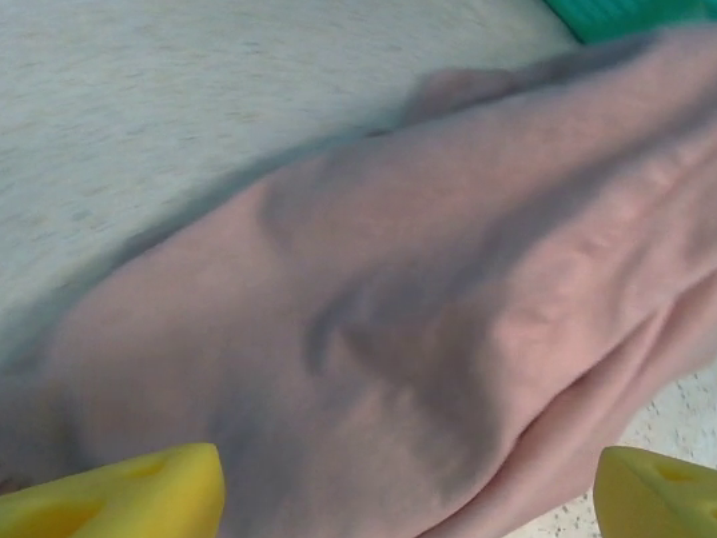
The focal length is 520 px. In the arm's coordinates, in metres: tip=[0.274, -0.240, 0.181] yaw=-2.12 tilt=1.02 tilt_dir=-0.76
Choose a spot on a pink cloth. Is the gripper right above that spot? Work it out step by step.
Pink cloth: pixel (414, 310)
Where the gripper would land: (314, 519)
Offset right in the picture: about 0.023 m
Offset up in the picture: about 0.064 m
Picture right, in the arm's axes = (cos(yaw), sin(yaw)) = (cos(-2.12), sin(-2.12)) = (-0.522, -0.853)
Picture up, in the arm's axes = (-sin(yaw), cos(yaw)) = (0.853, -0.522)
Move = offset right * picture right + offset up * picture up = 0.023 * (-0.522, -0.853) + 0.064 * (0.853, -0.522) = (0.043, -0.053) m
New position = tip + move = (0.274, -0.240) + (0.043, -0.053) = (0.317, -0.293) m
Distance to move = sqrt(0.043^2 + (-0.053)^2) = 0.068 m
Lined up (within 0.02 m)? 0.068 >= 0.02, so no
